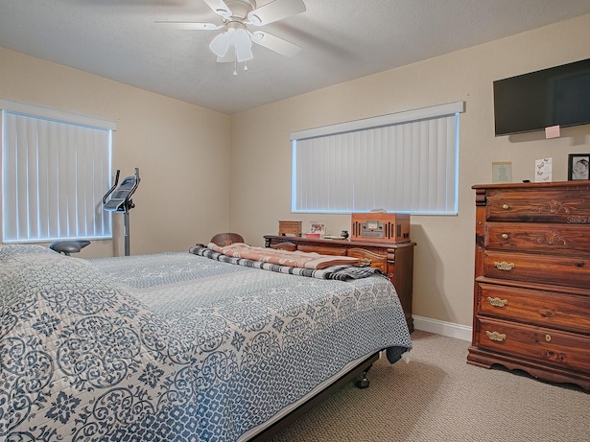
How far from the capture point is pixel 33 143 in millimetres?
3061

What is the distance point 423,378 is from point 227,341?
1.67m

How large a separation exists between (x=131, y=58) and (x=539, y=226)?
3655mm

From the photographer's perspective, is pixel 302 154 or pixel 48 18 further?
pixel 302 154

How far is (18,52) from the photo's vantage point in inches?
114

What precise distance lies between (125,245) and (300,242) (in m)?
1.86

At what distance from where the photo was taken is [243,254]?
2347 mm

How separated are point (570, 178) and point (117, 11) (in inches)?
137

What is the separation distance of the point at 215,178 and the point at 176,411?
409cm

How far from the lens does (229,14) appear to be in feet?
6.76

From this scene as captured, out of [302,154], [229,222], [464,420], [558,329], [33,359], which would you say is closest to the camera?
[33,359]

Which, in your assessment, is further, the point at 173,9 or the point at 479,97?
the point at 479,97

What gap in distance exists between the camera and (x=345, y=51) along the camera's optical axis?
2.84 metres

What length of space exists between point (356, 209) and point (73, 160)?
3.09 meters

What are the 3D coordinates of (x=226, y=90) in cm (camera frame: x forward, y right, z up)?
(380, -83, 159)

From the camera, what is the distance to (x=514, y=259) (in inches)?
84.6

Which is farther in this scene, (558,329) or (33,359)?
(558,329)

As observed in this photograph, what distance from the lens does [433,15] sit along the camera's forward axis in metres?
2.30

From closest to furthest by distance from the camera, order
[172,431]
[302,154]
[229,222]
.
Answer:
[172,431]
[302,154]
[229,222]

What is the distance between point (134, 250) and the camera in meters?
3.76

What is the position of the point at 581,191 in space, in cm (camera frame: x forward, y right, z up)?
(192, 176, 18)

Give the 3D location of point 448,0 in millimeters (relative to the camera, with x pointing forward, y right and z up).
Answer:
(2126, 1049, 1508)

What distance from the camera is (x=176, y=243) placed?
4.20 meters
